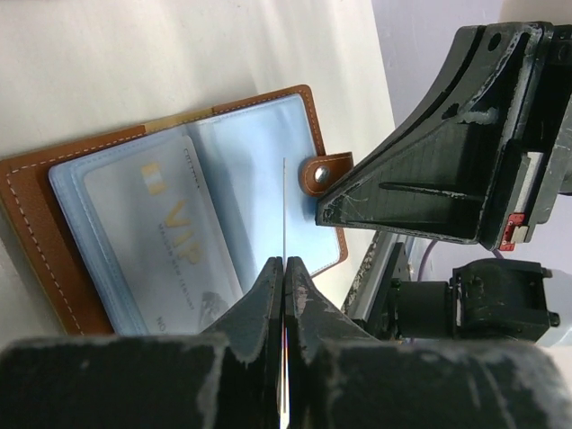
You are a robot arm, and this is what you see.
straight-line distance point (254, 183) to the card holder at (24, 225) = 96 millimeters.
line length the card marked VIP at (165, 243) to point (24, 273) = 47 millimeters.
the card holder at (24, 225) vs the card marked VIP at (165, 243) nearer = The card holder.
point (425, 50)-point (88, 130) closer to camera = Point (88, 130).
distance point (265, 195) to point (85, 198) = 84 millimeters.
